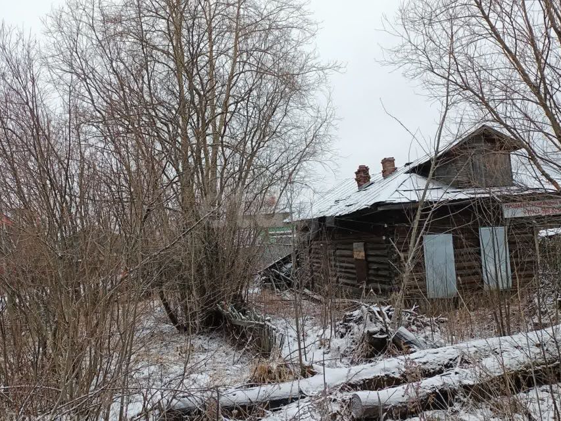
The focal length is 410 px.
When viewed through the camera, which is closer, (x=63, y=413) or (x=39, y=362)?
(x=63, y=413)

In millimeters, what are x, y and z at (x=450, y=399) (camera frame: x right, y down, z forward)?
(1655, 1846, 4063)

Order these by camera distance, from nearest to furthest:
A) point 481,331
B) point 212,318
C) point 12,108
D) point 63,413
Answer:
point 63,413 → point 12,108 → point 481,331 → point 212,318

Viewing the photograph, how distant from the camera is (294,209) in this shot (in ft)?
34.4

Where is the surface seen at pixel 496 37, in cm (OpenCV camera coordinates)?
(270, -215, 521)

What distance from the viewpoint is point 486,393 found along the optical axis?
383 centimetres

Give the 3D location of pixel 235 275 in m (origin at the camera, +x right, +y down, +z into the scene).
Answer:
(-1.07, 1.56, 9.79)

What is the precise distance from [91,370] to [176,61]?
327 inches

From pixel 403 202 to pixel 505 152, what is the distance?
4.95m

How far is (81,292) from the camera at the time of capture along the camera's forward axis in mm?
3566

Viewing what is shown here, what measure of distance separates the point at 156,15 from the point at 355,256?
28.6ft

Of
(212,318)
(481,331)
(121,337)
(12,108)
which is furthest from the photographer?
(212,318)

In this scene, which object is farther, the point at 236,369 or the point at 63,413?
the point at 236,369

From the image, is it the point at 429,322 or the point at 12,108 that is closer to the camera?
the point at 12,108

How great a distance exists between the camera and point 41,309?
3.97 metres

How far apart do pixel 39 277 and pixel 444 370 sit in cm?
437

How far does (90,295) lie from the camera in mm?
3453

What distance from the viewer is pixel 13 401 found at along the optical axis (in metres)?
3.15

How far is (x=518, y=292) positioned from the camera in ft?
17.7

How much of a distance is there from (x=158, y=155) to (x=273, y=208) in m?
6.39

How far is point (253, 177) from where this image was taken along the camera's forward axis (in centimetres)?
1057

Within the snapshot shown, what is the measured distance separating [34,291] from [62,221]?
0.73 m

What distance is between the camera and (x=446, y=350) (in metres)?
4.88
